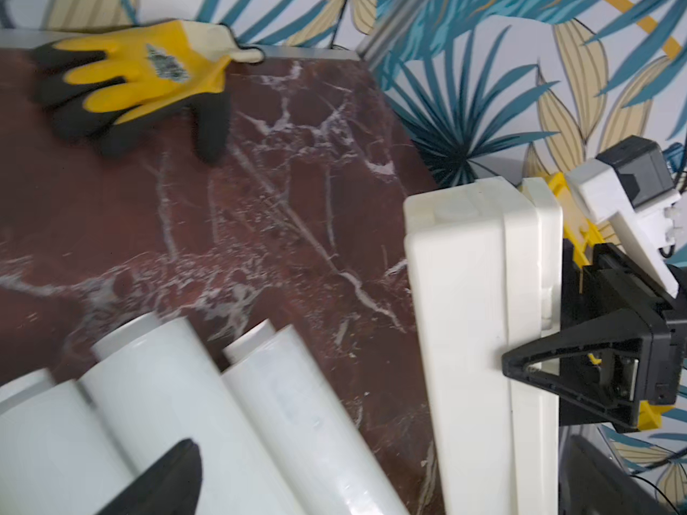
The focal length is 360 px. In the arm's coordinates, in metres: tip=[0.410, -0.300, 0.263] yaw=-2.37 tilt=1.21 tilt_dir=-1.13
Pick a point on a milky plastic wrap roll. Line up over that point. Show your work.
Milky plastic wrap roll: at (274, 378)
Going straight down, the gripper lands at: (144, 495)
Offset right in the image ≈ 0.051 m
Offset up in the image ≈ 0.069 m
Image right, in the arm's axes = (cos(yaw), sin(yaw)) = (cos(-2.37), sin(-2.37)) = (-0.717, -0.697)
Image up, in the arm's axes = (-sin(yaw), cos(yaw)) = (0.697, -0.717)
Move = offset right · image right + offset up · image up = 0.051 · (-0.717, -0.697) + 0.069 · (0.697, -0.717) = (0.012, -0.085) m
Goal = tip + move = (0.410, -0.300) + (0.012, -0.085) = (0.422, -0.385) m
Length of the move = √(0.012² + (-0.085)²) = 0.086 m
Lined up before moving (within 0.02 m)? 0.086 ≥ 0.02, so no
